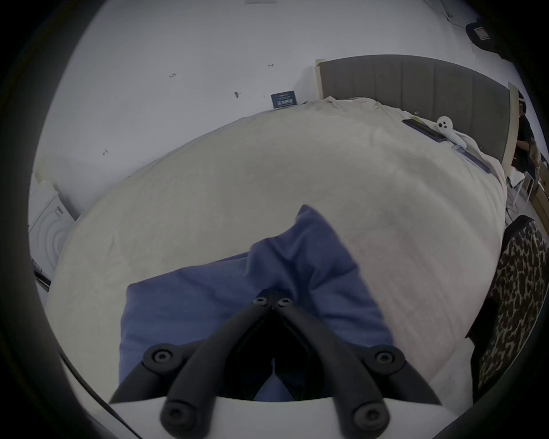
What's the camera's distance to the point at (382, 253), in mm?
~140 mm

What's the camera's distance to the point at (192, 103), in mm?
~737 mm

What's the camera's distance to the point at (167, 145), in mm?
~829 mm

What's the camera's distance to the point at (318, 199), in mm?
~213 mm

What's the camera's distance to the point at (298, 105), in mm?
~838 mm

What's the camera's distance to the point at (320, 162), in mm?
~278 mm

